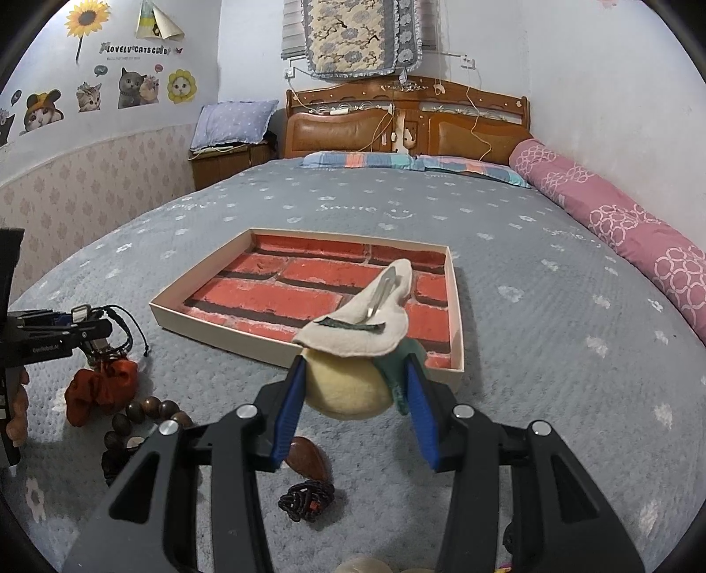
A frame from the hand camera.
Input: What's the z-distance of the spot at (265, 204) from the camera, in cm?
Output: Around 72.0 cm.
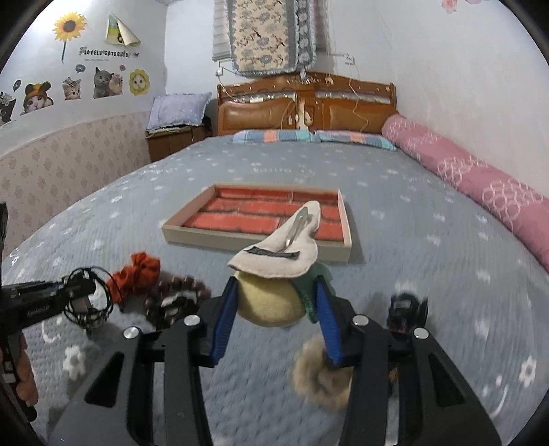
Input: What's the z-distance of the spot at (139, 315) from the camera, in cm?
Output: Around 21.8 cm.
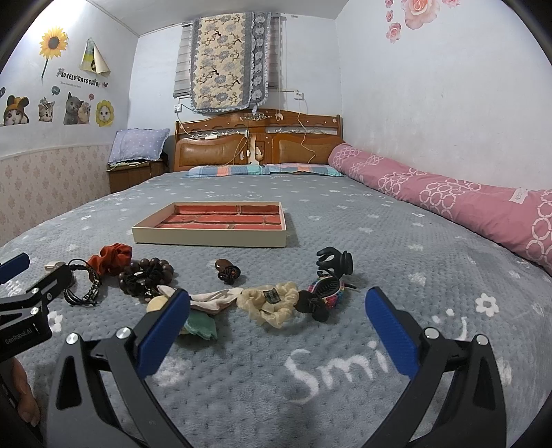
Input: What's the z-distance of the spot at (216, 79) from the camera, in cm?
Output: Around 178.7 cm.
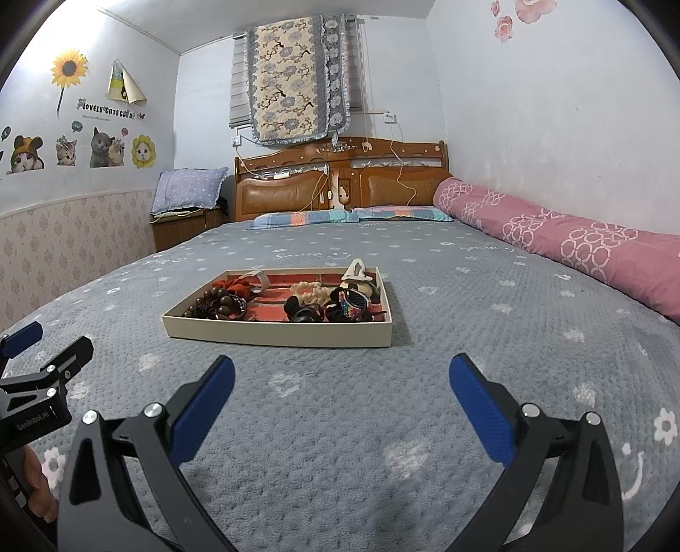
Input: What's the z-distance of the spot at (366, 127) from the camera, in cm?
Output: Around 190.8 cm.
